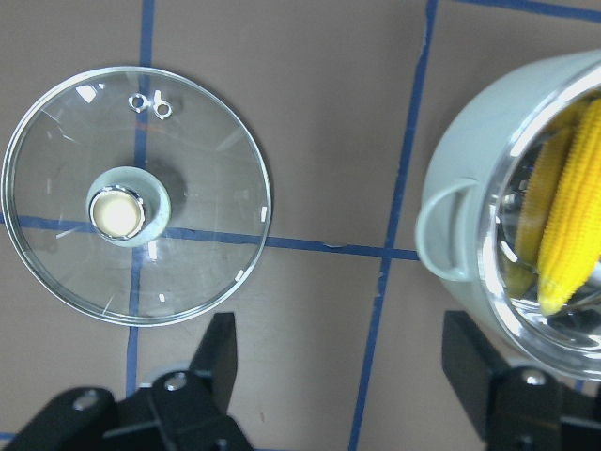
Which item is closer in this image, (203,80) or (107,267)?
(203,80)

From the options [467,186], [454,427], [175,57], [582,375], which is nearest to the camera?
[467,186]

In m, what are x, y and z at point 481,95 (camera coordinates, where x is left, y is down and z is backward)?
(-0.143, -0.106, -0.362)

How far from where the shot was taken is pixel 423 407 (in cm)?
47.0

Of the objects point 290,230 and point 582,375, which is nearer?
point 582,375

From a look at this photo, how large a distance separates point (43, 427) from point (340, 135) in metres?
0.345

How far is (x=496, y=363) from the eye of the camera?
0.114 meters

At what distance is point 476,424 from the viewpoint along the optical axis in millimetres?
122

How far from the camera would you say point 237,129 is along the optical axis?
1.295 feet

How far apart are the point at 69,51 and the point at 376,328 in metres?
0.378

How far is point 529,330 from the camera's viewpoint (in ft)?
1.021

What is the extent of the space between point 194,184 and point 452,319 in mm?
309

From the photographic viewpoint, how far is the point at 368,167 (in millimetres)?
409

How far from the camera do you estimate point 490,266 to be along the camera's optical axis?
295 mm

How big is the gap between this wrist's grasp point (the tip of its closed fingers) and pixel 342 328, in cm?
29.3

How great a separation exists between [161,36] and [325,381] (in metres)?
0.363

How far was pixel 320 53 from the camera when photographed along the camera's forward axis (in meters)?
0.384

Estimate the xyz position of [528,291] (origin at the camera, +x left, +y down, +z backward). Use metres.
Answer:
(-0.195, 0.060, -0.389)

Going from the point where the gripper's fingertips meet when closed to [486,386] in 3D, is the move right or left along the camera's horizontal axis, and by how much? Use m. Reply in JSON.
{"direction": "right", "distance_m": 0.035}

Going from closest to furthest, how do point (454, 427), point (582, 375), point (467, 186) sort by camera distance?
point (467, 186)
point (582, 375)
point (454, 427)

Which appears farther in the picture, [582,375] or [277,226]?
[277,226]

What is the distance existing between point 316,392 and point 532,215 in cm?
27.2

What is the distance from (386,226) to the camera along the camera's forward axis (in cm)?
42.3

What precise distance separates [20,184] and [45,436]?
0.378m

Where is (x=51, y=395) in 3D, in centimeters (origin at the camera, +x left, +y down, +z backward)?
(25.9, 17.2, -44.0)

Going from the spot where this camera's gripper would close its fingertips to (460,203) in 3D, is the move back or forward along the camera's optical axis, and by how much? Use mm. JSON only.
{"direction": "forward", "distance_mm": 145}

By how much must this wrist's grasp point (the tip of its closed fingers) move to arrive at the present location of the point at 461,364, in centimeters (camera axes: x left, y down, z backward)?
(-3.5, 0.4, 2.6)
